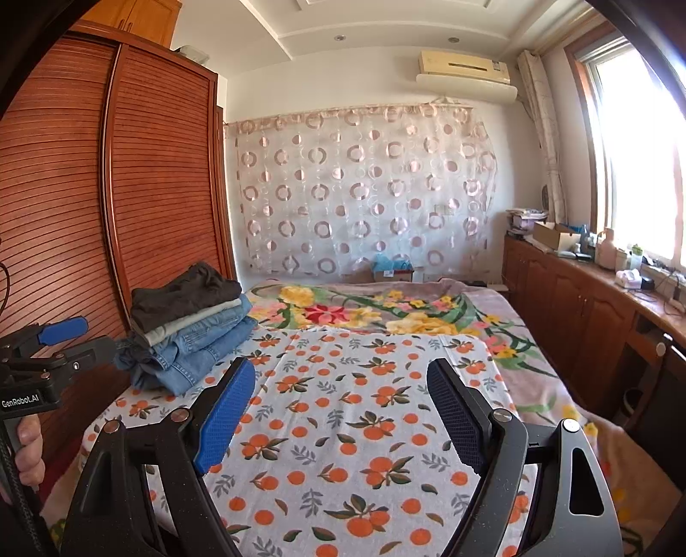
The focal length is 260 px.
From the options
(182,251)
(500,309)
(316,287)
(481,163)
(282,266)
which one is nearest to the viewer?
(182,251)

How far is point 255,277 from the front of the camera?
236.0 cm

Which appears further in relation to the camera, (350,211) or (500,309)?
(350,211)

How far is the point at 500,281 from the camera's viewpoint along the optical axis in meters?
2.005

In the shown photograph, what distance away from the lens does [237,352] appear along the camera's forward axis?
1.638 ft

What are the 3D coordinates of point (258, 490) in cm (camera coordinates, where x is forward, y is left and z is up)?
(22.4, 9.1, -21.9)

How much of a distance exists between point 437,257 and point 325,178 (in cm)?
110.3

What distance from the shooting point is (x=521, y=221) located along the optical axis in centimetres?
164.7

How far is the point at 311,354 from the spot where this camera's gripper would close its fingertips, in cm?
37.9

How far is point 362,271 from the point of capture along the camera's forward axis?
2.200m

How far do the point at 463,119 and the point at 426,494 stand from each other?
7.567 feet

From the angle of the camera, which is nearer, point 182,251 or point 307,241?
point 182,251

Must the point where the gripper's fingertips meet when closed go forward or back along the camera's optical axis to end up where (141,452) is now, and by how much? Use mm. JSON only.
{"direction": "back", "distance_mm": 73}

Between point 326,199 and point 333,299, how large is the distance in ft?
3.293

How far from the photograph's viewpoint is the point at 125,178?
0.650 m

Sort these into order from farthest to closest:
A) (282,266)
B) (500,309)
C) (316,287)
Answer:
1. (282,266)
2. (316,287)
3. (500,309)

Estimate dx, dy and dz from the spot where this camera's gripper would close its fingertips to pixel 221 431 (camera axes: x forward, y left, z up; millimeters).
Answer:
(-50, 44, -13)

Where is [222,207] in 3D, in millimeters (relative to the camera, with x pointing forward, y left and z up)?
(1314, 653, 470)

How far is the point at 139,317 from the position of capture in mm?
336

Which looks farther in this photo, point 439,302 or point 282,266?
point 282,266

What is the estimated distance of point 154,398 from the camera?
0.350 m

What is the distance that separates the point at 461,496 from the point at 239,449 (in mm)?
269

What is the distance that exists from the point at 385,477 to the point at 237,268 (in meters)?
2.376

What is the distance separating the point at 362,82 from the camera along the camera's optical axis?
166.2 centimetres

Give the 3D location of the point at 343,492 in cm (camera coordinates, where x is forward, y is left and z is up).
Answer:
(22.7, -0.2, -21.3)

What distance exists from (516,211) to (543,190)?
406mm

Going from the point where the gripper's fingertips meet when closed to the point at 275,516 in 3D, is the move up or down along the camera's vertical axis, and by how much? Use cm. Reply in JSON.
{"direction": "down", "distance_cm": 19.1}
